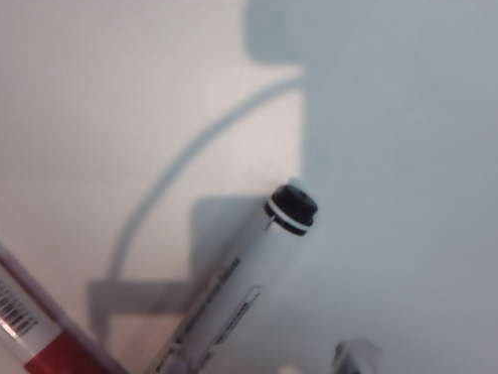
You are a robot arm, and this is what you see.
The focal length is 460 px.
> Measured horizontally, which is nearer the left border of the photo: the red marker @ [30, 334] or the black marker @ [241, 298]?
the red marker
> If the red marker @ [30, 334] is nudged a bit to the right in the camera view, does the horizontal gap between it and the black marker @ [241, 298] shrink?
yes
